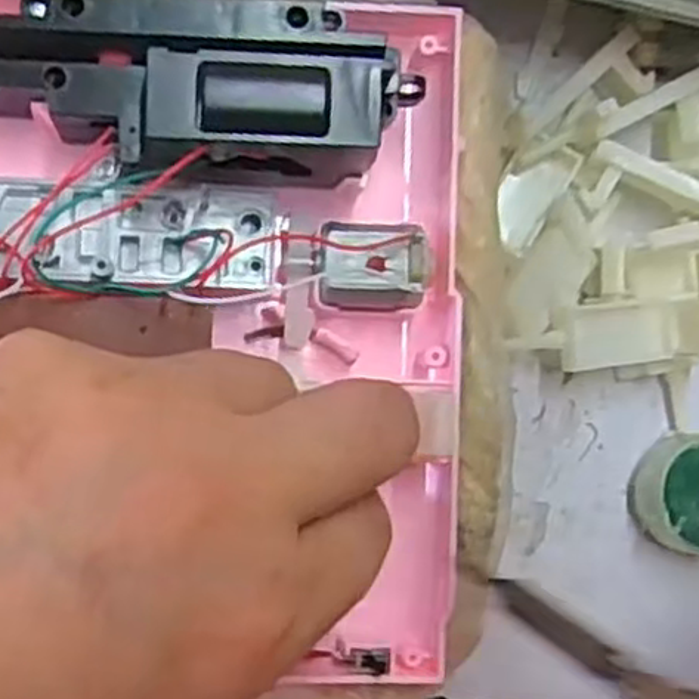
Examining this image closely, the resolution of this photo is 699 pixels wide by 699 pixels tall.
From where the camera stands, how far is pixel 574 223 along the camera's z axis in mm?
277

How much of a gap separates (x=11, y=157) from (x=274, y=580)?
140 mm

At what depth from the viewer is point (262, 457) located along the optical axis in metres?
0.161

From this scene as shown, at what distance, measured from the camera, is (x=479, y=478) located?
0.775ft

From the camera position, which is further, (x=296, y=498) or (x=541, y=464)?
(x=541, y=464)

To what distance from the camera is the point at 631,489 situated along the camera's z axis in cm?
28.4

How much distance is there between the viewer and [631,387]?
289 mm

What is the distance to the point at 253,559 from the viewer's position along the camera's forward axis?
0.493 feet

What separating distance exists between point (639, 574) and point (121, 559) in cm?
18.8

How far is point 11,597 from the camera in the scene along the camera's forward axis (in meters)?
0.145

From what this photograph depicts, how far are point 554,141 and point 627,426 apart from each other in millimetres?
84

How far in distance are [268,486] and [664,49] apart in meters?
0.184

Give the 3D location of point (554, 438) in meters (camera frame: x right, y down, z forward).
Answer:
(0.059, 0.026, 0.285)

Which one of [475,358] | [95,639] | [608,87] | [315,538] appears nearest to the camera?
[95,639]

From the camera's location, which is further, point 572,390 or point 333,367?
point 572,390

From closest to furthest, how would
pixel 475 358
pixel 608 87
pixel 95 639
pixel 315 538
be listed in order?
pixel 95 639, pixel 315 538, pixel 475 358, pixel 608 87

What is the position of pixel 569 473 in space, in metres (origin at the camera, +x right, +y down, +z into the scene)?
(0.064, 0.037, 0.285)

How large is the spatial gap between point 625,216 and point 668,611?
116 millimetres

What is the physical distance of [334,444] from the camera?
170 millimetres

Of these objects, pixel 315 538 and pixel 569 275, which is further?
pixel 569 275

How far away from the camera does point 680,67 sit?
10.92 inches

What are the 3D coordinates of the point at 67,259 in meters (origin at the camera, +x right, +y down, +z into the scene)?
(-0.066, -0.021, 0.224)
